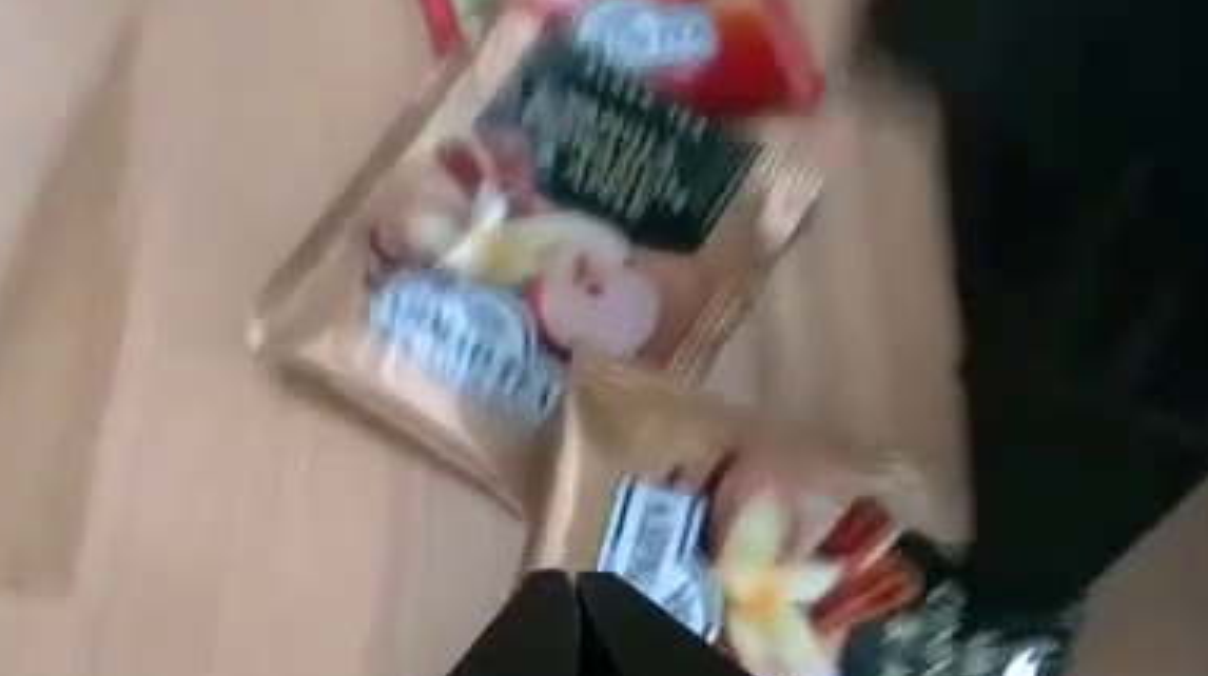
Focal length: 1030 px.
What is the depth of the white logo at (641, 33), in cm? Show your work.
Actual size ~ 2.5 cm
Edges: (577, 33), (716, 33)
Size in the image = 716 - 577 = 139 px
Depth = focal length * actual size / size in the image = 1030 * 2.5 / 139 = 18.5 cm
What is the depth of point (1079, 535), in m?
0.13
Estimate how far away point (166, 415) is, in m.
0.16
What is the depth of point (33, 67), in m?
0.19
